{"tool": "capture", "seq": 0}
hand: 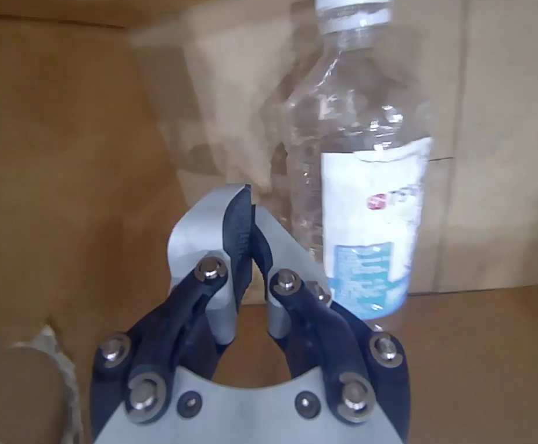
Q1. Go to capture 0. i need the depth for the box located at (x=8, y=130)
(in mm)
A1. 80 mm

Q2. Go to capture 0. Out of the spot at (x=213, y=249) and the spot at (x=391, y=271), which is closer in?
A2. the spot at (x=213, y=249)

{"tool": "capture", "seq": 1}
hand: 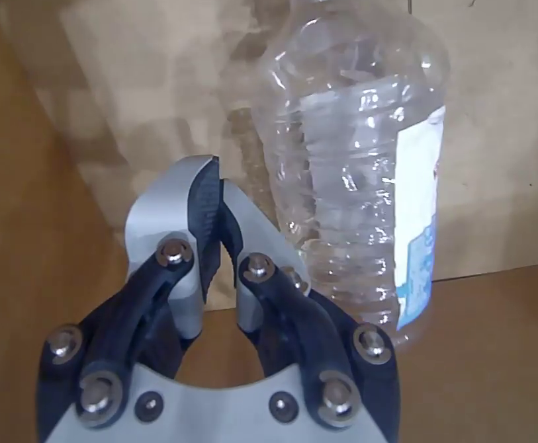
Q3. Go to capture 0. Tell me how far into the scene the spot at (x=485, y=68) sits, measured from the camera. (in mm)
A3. 141 mm

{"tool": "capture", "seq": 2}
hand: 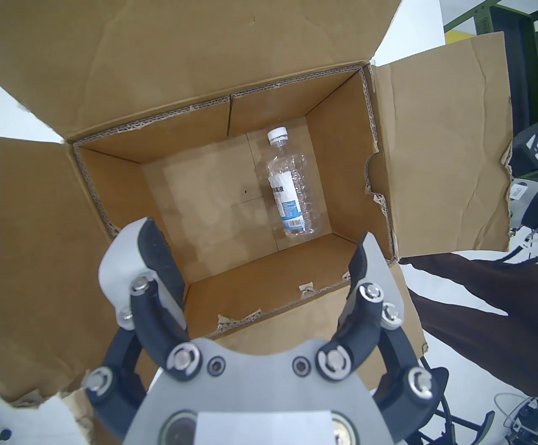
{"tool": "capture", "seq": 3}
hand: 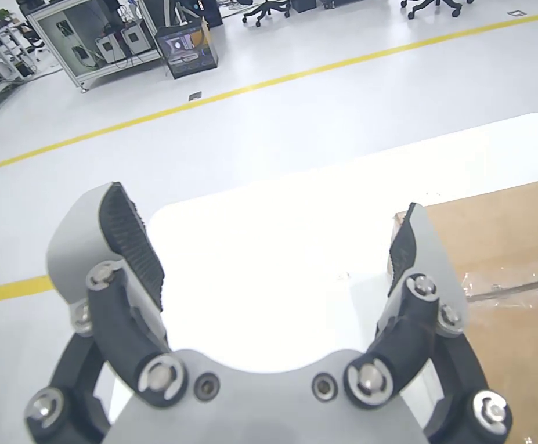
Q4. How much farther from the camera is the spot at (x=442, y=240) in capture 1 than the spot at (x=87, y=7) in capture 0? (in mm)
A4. 106 mm

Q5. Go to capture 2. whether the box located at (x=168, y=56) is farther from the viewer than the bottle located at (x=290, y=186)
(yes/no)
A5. no

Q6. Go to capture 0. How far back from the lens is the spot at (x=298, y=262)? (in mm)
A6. 101 mm

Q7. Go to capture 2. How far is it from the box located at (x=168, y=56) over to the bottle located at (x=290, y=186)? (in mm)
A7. 210 mm

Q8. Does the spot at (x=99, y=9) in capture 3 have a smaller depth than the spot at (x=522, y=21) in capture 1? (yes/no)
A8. no

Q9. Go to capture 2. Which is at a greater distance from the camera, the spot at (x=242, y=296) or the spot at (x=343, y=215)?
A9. the spot at (x=343, y=215)

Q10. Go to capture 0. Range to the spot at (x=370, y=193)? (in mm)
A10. 120 mm

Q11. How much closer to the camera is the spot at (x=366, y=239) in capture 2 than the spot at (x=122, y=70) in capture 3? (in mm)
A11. 2929 mm

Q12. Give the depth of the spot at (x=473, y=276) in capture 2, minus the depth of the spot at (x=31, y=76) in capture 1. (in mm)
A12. 576 mm

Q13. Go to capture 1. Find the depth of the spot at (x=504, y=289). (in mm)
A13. 209 mm

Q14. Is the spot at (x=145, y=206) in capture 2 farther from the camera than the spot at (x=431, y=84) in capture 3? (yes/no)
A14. no

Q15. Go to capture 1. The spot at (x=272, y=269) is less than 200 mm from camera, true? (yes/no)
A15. yes

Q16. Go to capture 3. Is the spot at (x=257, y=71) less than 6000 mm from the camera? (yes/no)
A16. yes

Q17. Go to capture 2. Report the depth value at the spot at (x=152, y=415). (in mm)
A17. 48 mm

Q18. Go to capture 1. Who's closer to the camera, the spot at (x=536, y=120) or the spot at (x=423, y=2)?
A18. the spot at (x=423, y=2)

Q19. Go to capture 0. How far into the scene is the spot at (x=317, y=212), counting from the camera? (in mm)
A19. 138 mm

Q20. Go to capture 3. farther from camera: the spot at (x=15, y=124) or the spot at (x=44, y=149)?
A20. the spot at (x=15, y=124)

